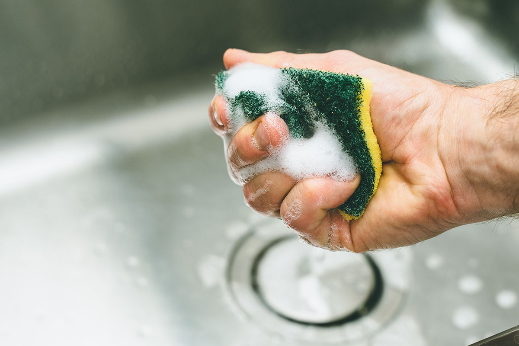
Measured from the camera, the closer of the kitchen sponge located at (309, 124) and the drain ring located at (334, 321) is the kitchen sponge.
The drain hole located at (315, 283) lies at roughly 443 millimetres from the camera.
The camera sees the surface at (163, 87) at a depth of 545 millimetres.
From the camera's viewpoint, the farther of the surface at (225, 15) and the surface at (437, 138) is the surface at (225, 15).
